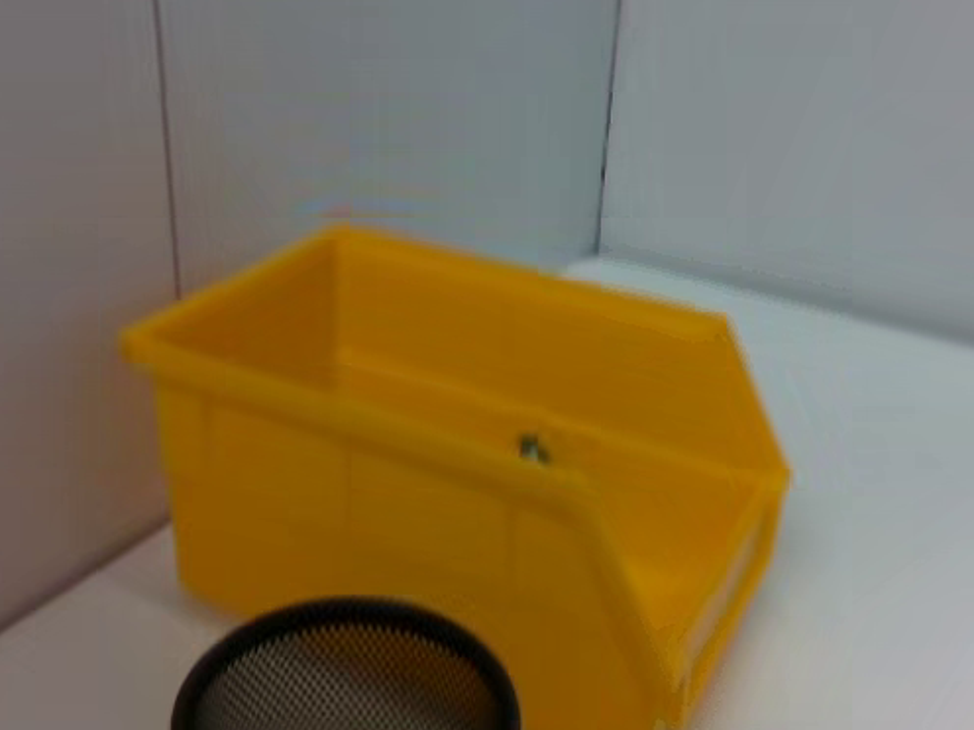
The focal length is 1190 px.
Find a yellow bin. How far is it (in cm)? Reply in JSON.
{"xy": [476, 491], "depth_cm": 37.5}
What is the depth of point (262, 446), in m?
0.417
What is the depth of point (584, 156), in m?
0.819
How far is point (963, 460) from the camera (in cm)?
60.0
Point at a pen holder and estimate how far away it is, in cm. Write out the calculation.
Pixel: (348, 713)
Endpoints: (179, 690), (513, 690)
Size in the image = 513 - 179 = 334 px
Physical size: about 8.3 cm
Distance = focal length * physical size / size in the image = 1190 * 8.3 / 334 = 29.6 cm
